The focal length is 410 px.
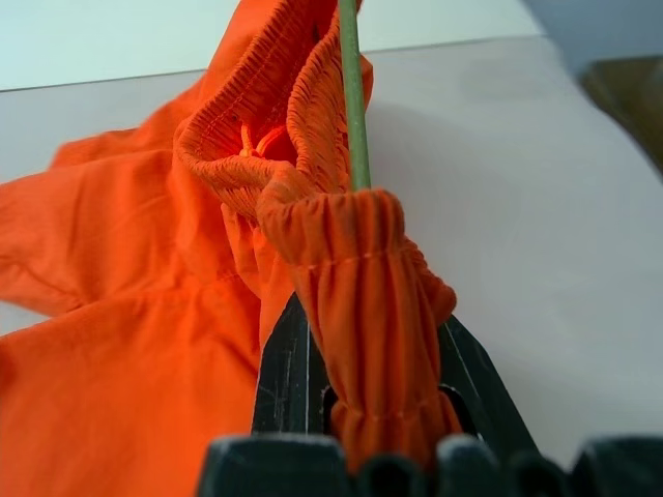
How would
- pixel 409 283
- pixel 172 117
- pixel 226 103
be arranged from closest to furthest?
pixel 409 283 < pixel 226 103 < pixel 172 117

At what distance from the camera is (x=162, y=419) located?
0.615ft

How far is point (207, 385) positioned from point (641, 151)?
38.4 centimetres

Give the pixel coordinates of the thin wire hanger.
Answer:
[352,93]

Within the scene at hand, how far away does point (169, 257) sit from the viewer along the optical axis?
23.1 cm

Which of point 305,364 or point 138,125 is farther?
point 138,125

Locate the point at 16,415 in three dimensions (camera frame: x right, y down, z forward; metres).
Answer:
(-0.148, 0.081, 0.194)

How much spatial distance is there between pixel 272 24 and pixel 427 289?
0.10 meters

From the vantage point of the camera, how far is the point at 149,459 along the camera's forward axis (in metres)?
0.18

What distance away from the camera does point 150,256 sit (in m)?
0.23

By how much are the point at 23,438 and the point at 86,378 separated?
3.5 centimetres

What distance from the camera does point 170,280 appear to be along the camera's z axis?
225 millimetres

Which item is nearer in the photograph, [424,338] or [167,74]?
[424,338]

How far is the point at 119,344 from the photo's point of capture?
207mm

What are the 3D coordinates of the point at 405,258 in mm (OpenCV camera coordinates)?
(11, 2, 60)

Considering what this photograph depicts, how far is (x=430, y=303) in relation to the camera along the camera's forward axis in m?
0.07

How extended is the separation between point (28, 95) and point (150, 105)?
100 millimetres

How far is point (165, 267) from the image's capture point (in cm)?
22.8
